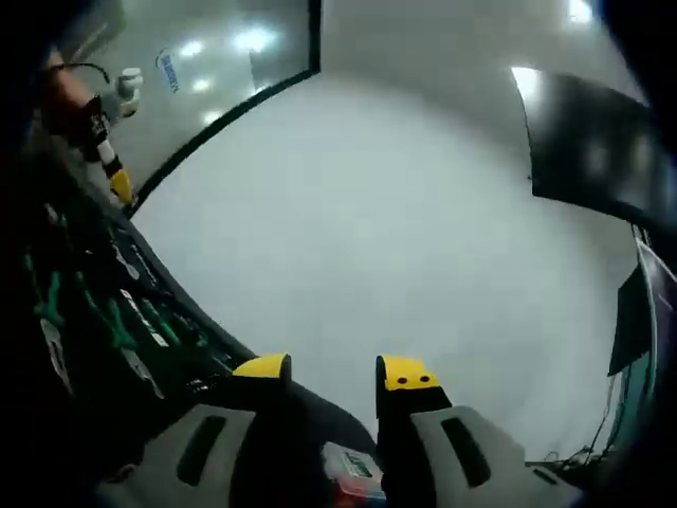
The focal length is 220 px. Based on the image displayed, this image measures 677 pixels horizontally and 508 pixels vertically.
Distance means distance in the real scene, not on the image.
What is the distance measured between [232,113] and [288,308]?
1.094 m

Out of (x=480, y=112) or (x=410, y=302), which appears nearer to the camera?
(x=410, y=302)

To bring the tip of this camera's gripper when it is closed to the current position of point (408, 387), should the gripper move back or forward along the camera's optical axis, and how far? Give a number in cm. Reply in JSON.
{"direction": "back", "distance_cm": 5.5}

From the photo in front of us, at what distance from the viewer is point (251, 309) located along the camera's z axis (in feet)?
2.072

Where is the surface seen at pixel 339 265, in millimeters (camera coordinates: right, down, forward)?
(7, 38, 706)

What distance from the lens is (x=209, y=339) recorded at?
324 mm

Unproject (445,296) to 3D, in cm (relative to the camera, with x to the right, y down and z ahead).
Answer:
(36.8, 14.8, 68.1)

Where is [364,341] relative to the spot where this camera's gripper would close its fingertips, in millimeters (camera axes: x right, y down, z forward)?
(70, 204, 491)

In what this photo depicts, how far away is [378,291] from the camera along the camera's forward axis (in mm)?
680

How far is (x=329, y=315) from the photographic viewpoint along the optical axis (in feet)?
2.110

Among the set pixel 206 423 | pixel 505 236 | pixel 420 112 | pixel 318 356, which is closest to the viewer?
pixel 206 423

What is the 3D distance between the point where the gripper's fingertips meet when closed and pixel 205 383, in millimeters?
175

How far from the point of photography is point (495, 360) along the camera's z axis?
593mm

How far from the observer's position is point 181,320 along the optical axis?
0.288 meters

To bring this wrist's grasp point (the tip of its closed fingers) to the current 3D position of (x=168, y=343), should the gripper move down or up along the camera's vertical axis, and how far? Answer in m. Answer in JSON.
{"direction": "down", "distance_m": 0.048}

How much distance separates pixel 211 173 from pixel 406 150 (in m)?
0.902

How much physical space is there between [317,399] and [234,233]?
59.5cm

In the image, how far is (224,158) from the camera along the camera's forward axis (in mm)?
871

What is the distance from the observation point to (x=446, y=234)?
772 mm

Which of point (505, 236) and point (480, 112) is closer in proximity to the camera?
point (505, 236)

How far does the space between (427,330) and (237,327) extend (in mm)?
591

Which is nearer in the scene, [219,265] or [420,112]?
[219,265]

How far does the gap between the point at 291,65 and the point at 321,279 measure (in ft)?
4.467

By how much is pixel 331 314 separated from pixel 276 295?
0.176m

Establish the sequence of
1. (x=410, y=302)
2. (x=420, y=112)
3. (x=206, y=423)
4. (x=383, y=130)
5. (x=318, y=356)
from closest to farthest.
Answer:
(x=206, y=423) → (x=318, y=356) → (x=410, y=302) → (x=383, y=130) → (x=420, y=112)

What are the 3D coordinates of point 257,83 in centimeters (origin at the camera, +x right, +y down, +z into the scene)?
(-45.9, -98.7, 96.0)

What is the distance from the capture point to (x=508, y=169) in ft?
3.235
